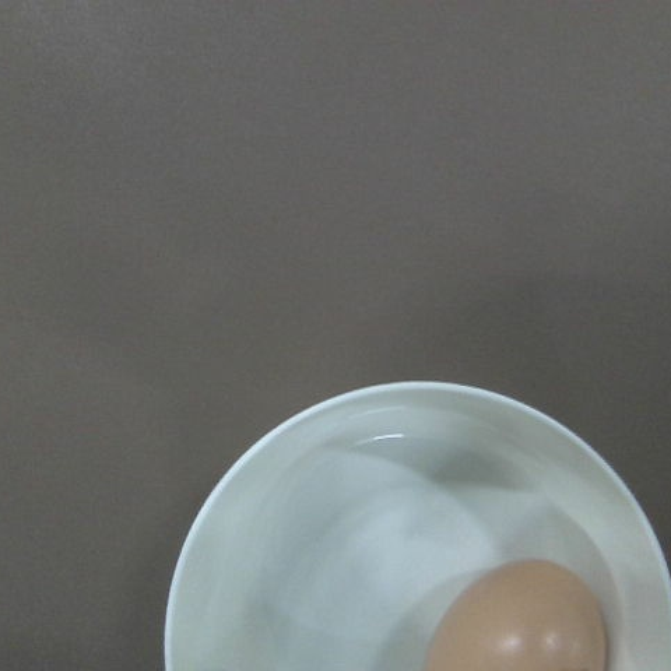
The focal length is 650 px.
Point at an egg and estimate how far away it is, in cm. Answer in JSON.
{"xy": [530, 615], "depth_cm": 15.7}
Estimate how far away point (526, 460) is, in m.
0.18
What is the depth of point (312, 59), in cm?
20.0
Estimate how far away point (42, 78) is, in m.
0.20
